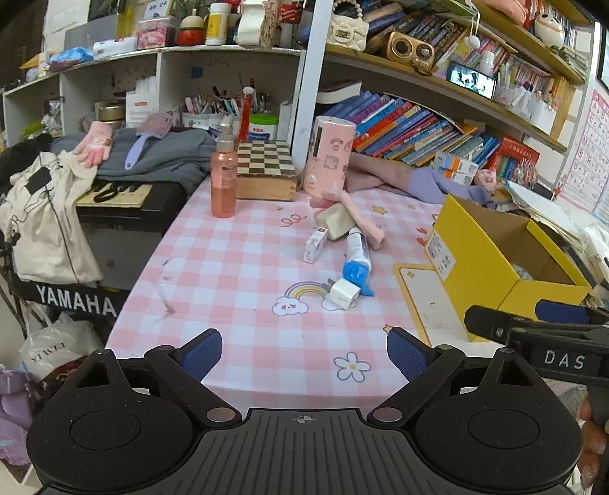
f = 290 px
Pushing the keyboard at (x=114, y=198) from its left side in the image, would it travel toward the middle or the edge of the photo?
the middle
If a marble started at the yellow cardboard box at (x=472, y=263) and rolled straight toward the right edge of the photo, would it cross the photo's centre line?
no
